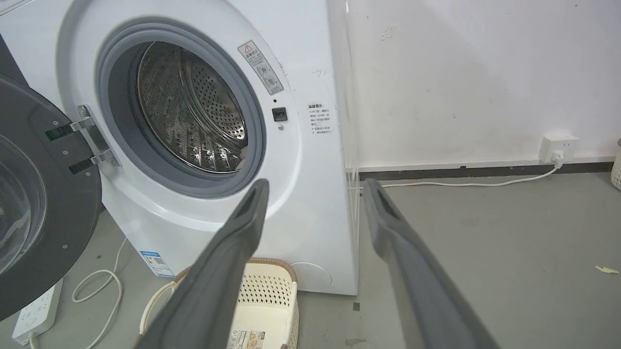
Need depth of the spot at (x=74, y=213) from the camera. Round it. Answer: 18 inches
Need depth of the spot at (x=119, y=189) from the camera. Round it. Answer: 21 inches
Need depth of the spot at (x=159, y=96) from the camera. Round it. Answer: 23 inches
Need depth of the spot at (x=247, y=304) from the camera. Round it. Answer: 24 inches
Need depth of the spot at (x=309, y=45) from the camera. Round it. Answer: 12 inches
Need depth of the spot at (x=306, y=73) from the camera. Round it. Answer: 13 inches
